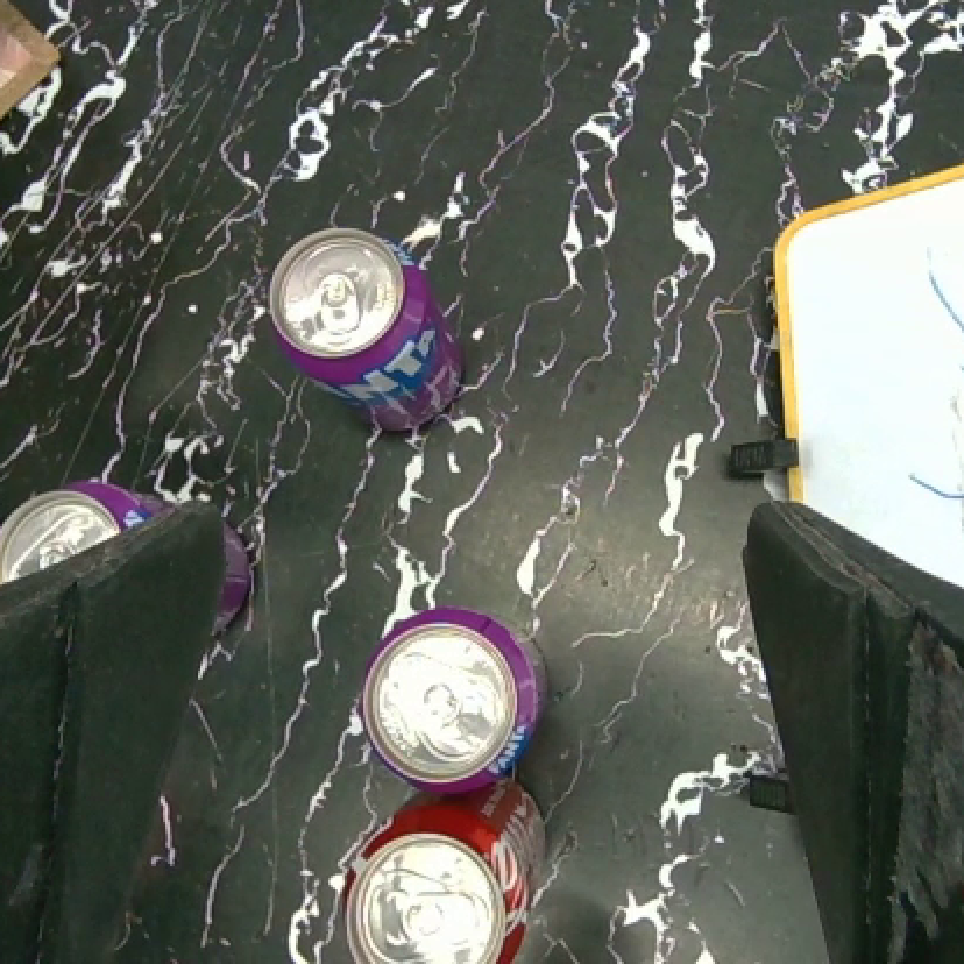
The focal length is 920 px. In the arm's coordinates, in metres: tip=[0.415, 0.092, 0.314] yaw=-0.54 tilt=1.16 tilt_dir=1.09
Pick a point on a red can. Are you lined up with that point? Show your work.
Red can: pixel (443, 883)
Spot straight below the gripper: (574, 620)
Gap right in the image ≈ -0.040 m
Gap up in the image ≈ -0.093 m
Image right, in the arm's axes = (cos(yaw), sin(yaw)) = (cos(-0.54), sin(-0.54)) = (0.858, -0.514)
Image up, in the arm's axes = (-sin(yaw), cos(yaw)) = (0.514, 0.858)
Move = gap right · image right + gap up · image up = -0.040 · (0.858, -0.514) + (-0.093) · (0.514, 0.858) = (-0.082, -0.059) m
Goal = tip + move = (0.415, 0.092) + (-0.082, -0.059) = (0.333, 0.033) m
Length of the move = √((-0.082)² + (-0.059)²) = 0.101 m
Lined up (within 0.02 m)? 0.101 ≥ 0.02, so no
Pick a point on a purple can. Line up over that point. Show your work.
Purple can: pixel (359, 322)
Spot straight below the gripper: (574, 620)
Gap right in the image ≈ -0.077 m
Gap up in the image ≈ 0.107 m
Image right, in the arm's axes = (cos(yaw), sin(yaw)) = (cos(-0.54), sin(-0.54)) = (0.858, -0.514)
Image up, in the arm's axes = (-sin(yaw), cos(yaw)) = (0.514, 0.858)
Move = gap right · image right + gap up · image up = -0.077 · (0.858, -0.514) + 0.107 · (0.514, 0.858) = (-0.011, 0.131) m
Goal = tip + move = (0.415, 0.092) + (-0.011, 0.131) = (0.404, 0.223) m
Length of the move = √((-0.011)² + 0.131²) = 0.131 m
Lined up before the move (within 0.02 m)? 0.131 ≥ 0.02, so no
